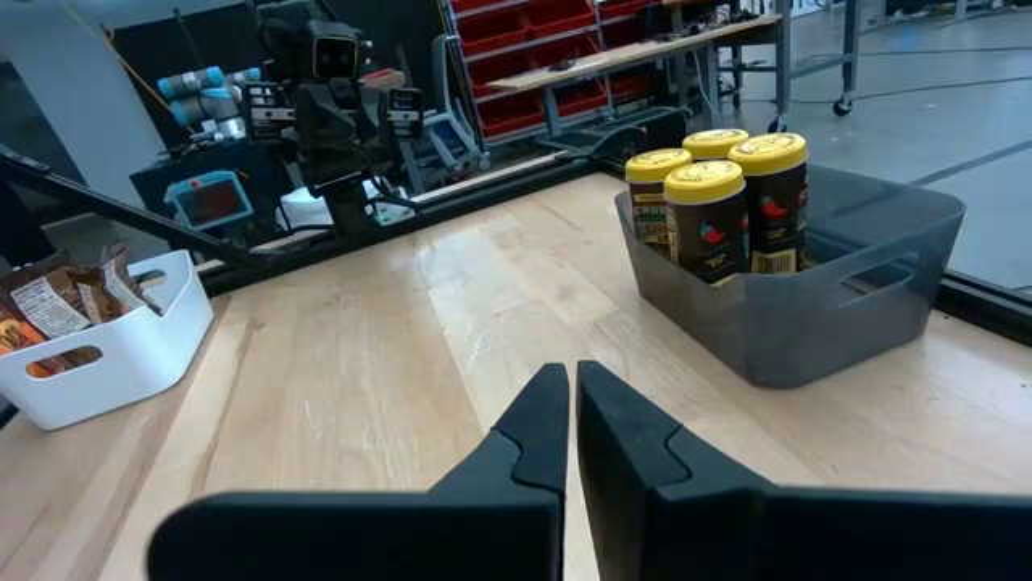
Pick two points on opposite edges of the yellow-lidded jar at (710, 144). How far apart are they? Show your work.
True size ≈ 3.8 cm
Edge pixels: (684, 146), (739, 142)
Apparent size = √((739 − 684)² + (146 − 142)²) = 55 px
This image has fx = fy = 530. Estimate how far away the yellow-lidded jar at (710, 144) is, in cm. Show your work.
Depth = focal length × true size / apparent size = 530 × 3.8 / 55 = 36.6 cm
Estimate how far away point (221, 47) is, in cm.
403.3
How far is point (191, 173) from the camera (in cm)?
239.1
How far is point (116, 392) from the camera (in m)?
0.470
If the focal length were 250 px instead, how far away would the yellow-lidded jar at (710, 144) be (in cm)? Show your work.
Depth = focal length × true size / apparent size = 250 × 3.8 / 55 = 17.3 cm
